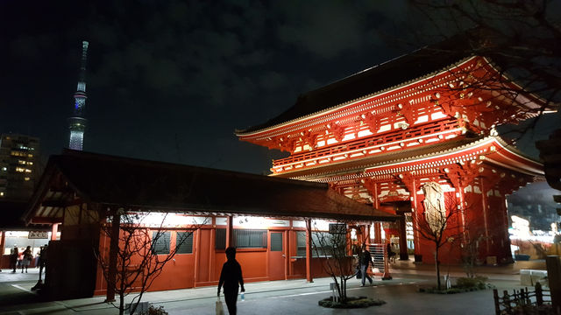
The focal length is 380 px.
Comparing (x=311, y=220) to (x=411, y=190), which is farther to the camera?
(x=411, y=190)

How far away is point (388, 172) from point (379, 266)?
549 centimetres

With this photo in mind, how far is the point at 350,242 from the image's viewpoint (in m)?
18.8

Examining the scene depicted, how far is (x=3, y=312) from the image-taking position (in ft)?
34.8

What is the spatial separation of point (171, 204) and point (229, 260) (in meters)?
4.47

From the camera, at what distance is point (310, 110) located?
3122 cm

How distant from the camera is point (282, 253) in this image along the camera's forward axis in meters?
17.7

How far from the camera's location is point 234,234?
1627 cm

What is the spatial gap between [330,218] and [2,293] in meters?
13.1

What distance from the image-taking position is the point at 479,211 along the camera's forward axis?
65.8ft

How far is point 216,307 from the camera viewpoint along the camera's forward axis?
8.77m

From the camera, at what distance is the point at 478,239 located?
692 inches

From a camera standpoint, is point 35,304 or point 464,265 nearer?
point 35,304

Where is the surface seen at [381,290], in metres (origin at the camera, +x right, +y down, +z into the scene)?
(3.77, 4.98, 14.07)

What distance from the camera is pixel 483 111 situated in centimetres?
2173

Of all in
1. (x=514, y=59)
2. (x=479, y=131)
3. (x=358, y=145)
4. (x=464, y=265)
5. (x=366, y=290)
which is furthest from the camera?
(x=358, y=145)

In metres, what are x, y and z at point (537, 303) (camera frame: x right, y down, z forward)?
(6.01, 3.41, 8.82)

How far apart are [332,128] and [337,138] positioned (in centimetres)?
86

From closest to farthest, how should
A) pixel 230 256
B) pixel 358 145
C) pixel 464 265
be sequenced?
pixel 230 256, pixel 464 265, pixel 358 145

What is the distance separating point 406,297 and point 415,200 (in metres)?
9.49

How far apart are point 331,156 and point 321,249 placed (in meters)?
9.77

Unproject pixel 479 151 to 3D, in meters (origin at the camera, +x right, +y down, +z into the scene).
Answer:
(9.33, -0.27, 17.73)

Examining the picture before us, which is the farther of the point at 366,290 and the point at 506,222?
the point at 506,222
